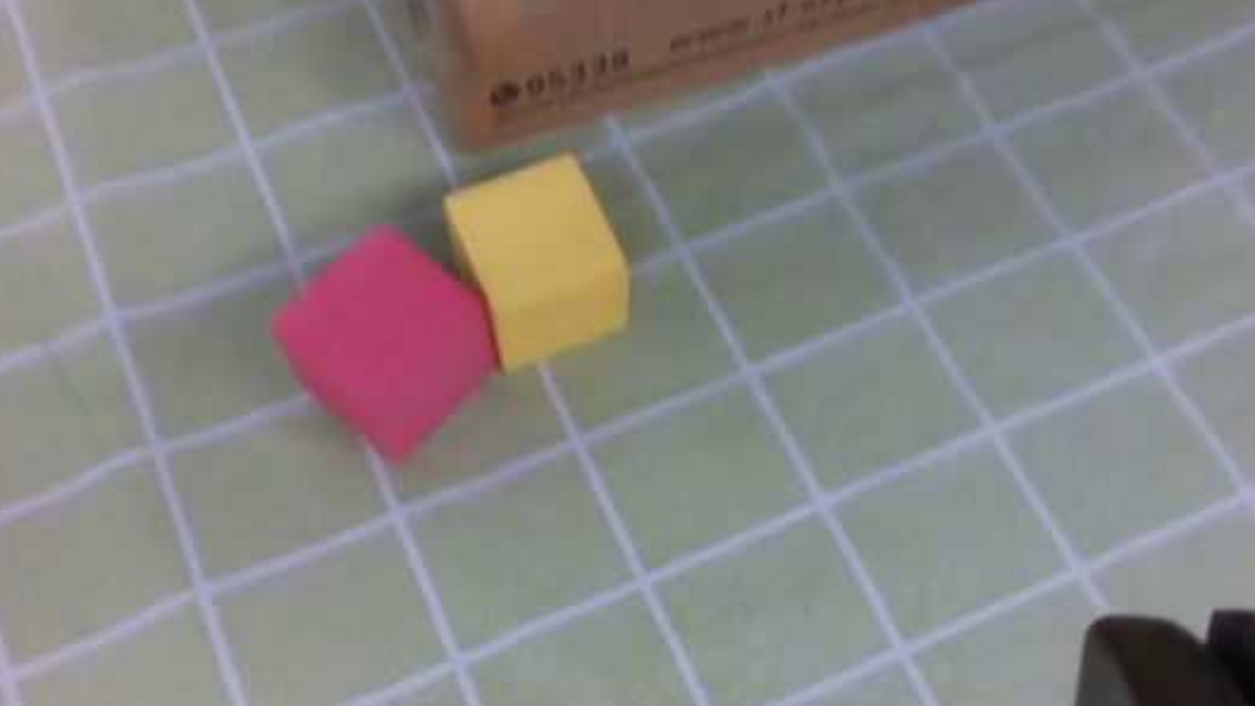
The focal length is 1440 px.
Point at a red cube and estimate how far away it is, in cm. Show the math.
Location: (385, 337)
Edge pixels: (324, 272), (457, 406)
Apparent span = sqrt((457 - 324)**2 + (406 - 272)**2) = 189 px
True span ~ 4.8 cm
Distance from the camera = focal length * true span / apparent span = 1440 * 4.8 / 189 = 36.6 cm
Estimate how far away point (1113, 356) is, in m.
0.38
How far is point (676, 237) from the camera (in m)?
0.40
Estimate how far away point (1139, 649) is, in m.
0.10
